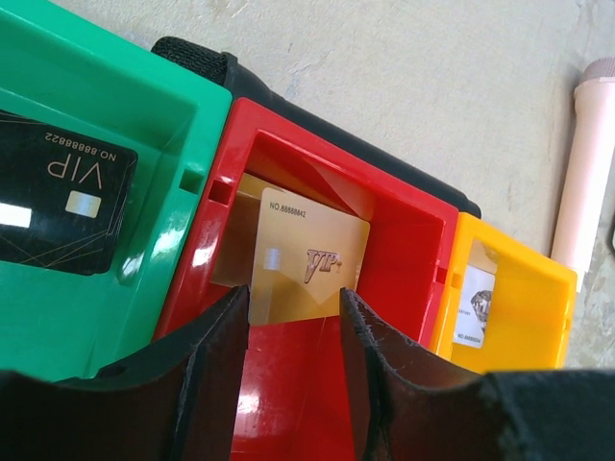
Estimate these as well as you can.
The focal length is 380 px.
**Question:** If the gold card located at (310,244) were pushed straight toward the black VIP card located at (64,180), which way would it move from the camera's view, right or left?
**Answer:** Left.

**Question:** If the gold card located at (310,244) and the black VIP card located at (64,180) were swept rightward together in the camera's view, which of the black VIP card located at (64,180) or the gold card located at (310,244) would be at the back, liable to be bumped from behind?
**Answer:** The black VIP card.

